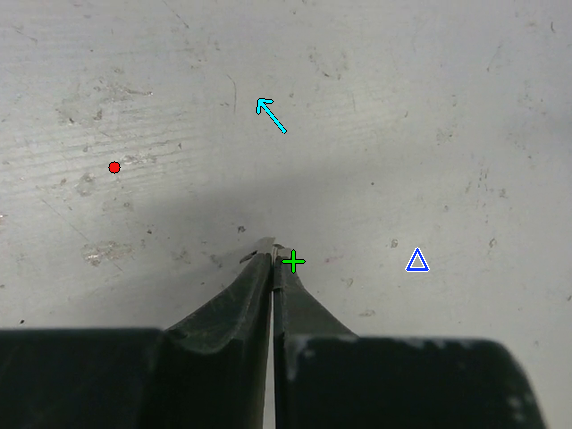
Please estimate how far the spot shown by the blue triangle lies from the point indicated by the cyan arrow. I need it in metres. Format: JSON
{"answer_m": 0.135}

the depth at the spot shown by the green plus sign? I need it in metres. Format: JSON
{"answer_m": 0.211}

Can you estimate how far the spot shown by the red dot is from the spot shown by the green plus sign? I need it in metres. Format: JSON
{"answer_m": 0.101}

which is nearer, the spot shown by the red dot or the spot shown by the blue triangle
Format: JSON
{"answer": "spot shown by the red dot"}

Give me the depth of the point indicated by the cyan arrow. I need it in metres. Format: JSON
{"answer_m": 0.203}

